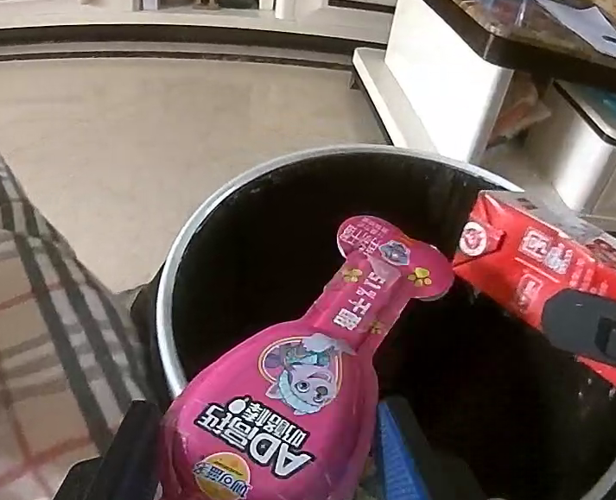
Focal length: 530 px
Operator: Of pixel (107, 145) and pixel (334, 394), which is a longer way from the camera?
Robot: Pixel (107, 145), it's more distant.
Operator: Of pixel (521, 259) and pixel (244, 128), which is a longer way from the camera?
Robot: Pixel (244, 128), it's more distant.
Operator: Of pixel (529, 212) and pixel (583, 71), which is a longer way from the camera?
Robot: Pixel (583, 71), it's more distant.
Operator: So how far away from us is pixel (416, 74) in this picture in cm? A rough figure will do.
Robot: I'd say 115 cm.
Operator: Quick check: how far is pixel (521, 259) from pixel (583, 71) in cm? A rough figure will do.
Robot: Best guess: 75 cm.
